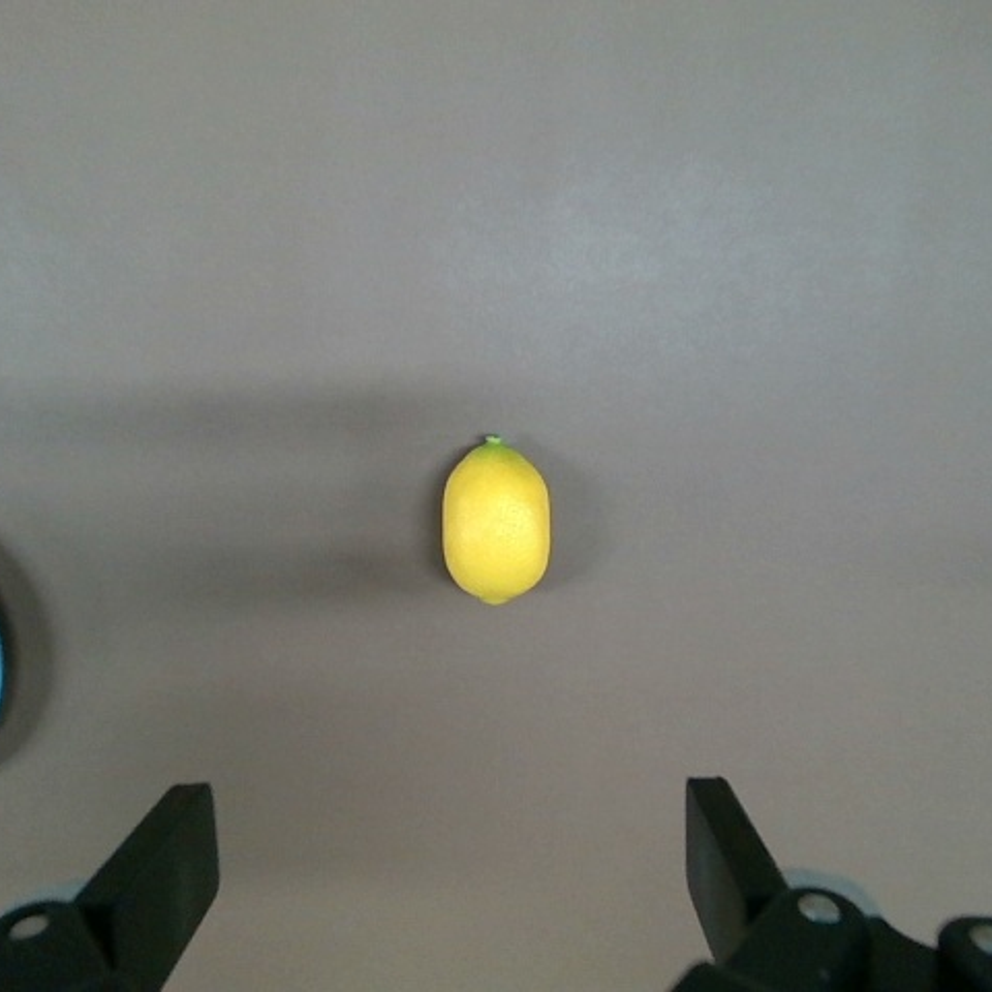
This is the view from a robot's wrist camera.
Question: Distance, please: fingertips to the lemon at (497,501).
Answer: 26.4 centimeters

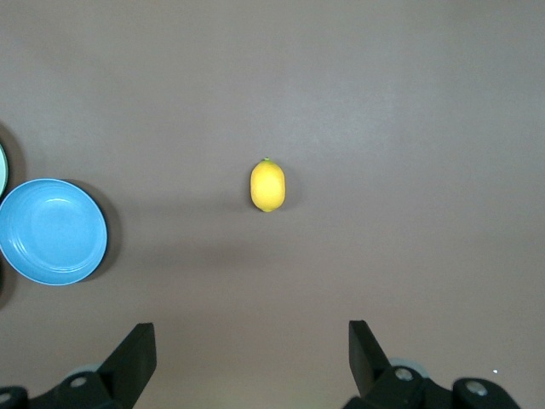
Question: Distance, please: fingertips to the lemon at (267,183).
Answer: 39.5 centimeters

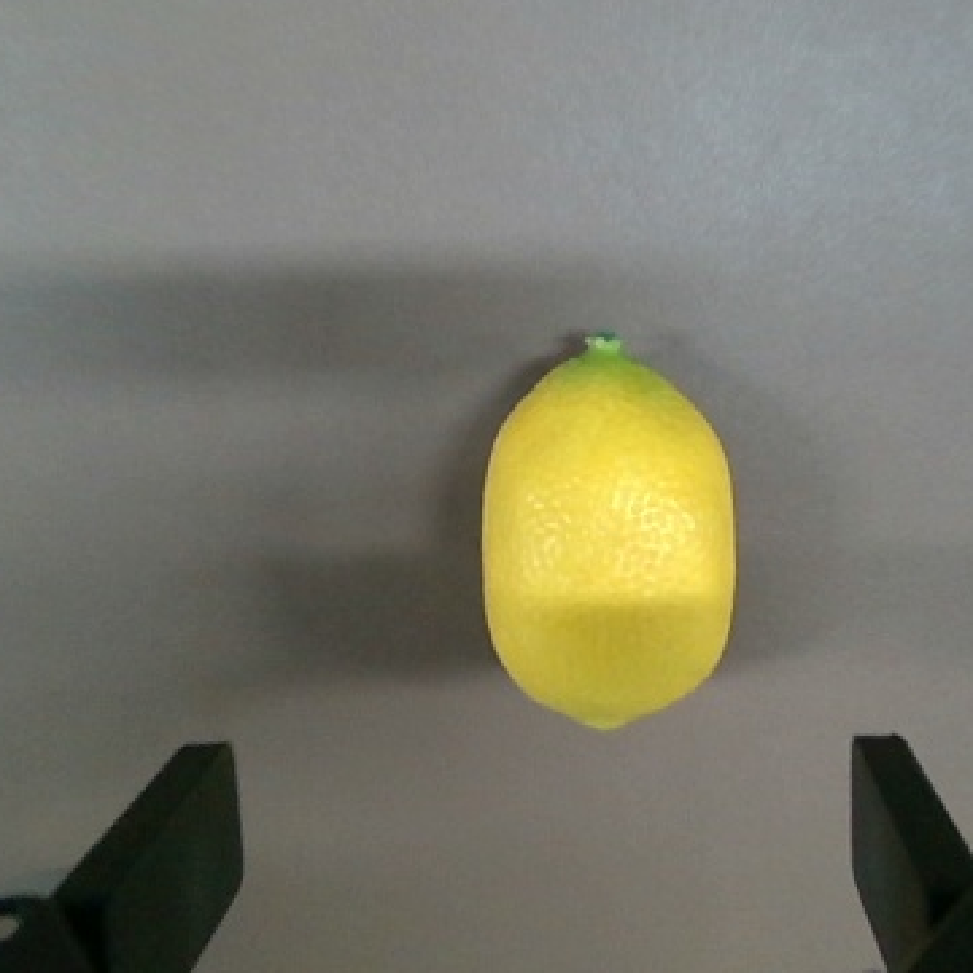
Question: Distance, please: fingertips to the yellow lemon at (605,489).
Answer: 6.9 centimeters

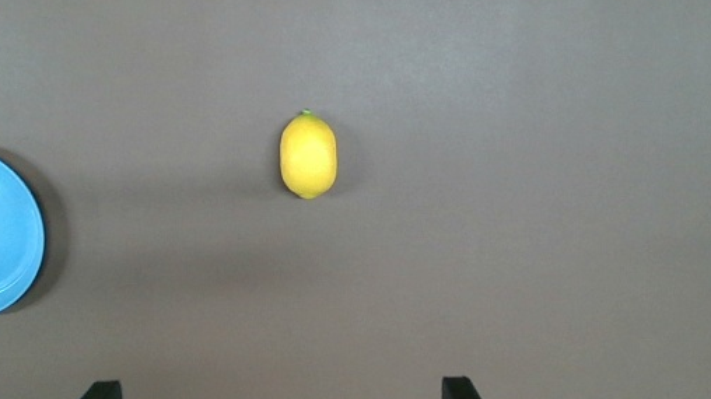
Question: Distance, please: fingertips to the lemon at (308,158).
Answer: 39.5 centimeters

